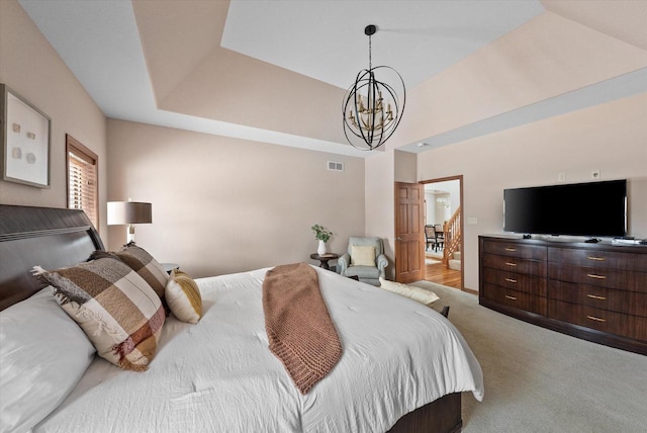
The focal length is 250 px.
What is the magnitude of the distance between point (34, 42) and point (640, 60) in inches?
182

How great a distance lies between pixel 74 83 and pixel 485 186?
5.14 meters

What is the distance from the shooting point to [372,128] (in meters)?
2.46

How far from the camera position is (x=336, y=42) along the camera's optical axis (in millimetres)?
2844

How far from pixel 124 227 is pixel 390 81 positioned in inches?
169

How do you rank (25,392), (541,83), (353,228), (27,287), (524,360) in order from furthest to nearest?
(353,228), (541,83), (524,360), (27,287), (25,392)

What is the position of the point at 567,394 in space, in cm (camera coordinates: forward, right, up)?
(187, 186, -135)

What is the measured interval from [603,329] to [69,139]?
17.4 ft

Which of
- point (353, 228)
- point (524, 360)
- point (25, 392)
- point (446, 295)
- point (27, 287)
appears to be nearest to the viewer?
point (25, 392)

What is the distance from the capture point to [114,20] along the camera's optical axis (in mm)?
1557

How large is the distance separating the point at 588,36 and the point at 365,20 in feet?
7.00

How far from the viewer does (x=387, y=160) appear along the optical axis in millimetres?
4789

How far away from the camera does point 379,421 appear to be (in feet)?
3.53

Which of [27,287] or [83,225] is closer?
[27,287]

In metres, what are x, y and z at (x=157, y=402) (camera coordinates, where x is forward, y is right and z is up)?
(0.83, -0.56, -0.63)

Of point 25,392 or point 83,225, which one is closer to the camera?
point 25,392

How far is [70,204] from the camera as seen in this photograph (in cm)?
214

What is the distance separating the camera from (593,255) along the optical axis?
8.45 feet

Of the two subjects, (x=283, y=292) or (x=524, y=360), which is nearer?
(x=283, y=292)

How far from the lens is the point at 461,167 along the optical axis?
4281mm

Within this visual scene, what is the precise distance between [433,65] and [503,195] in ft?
6.94

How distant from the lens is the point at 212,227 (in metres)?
3.69

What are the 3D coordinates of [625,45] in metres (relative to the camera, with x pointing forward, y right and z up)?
(2.20, 2.70, 1.53)
